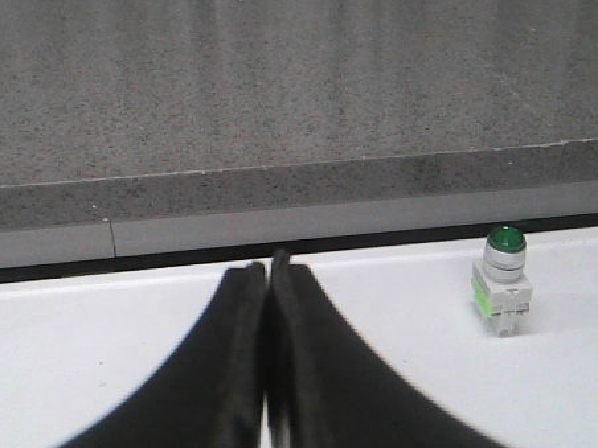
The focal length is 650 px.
Point (597, 438) is at a depth of 43.3 centimetres.
Point (295, 73) has a depth from the camera of 65.6 centimetres.
Between point (401, 385) and point (5, 411), the more distant from the lens is point (5, 411).
Point (327, 173) sits 52.2 centimetres from the camera.
The Euclidean distance from point (597, 438) to point (5, 411) measures 38.2 centimetres.
Point (515, 175) sits 55.0 centimetres from the camera.
The camera is separated from point (494, 268) by 47.2 centimetres.
